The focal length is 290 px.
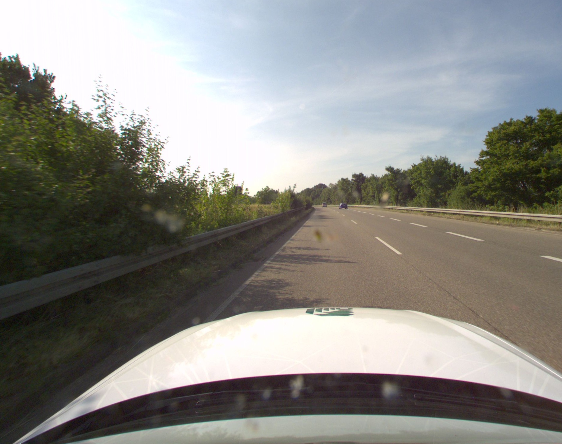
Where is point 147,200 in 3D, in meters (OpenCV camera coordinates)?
(-2.04, -0.35, 4.91)

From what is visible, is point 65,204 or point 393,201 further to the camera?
point 393,201

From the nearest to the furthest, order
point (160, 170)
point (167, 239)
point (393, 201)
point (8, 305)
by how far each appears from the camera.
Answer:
point (8, 305) < point (167, 239) < point (160, 170) < point (393, 201)

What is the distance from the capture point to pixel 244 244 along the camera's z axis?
9.91 meters

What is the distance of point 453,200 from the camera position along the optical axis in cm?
2845

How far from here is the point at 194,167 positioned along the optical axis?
18.5 feet

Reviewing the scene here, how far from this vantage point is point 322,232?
14.9 m

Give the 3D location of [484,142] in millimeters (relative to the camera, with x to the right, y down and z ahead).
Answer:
(19406, -7384, 24256)

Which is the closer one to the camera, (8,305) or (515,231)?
(8,305)

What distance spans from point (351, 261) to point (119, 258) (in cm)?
501

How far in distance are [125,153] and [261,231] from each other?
9.24 metres

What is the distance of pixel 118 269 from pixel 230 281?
210cm

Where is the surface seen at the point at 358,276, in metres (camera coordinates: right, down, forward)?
(1.63, 1.12, 5.88)

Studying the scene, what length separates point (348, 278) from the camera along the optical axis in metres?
5.86

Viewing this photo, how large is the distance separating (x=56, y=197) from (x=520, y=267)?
27.1ft

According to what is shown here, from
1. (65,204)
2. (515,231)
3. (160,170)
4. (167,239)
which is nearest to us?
(65,204)

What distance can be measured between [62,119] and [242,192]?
5.82 m

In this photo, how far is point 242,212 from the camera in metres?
11.0

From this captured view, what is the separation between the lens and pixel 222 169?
9.62 meters

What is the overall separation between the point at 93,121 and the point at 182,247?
7.97 ft

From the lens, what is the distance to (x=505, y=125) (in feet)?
79.6

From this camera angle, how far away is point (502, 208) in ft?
74.0

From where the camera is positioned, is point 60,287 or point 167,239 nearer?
point 60,287
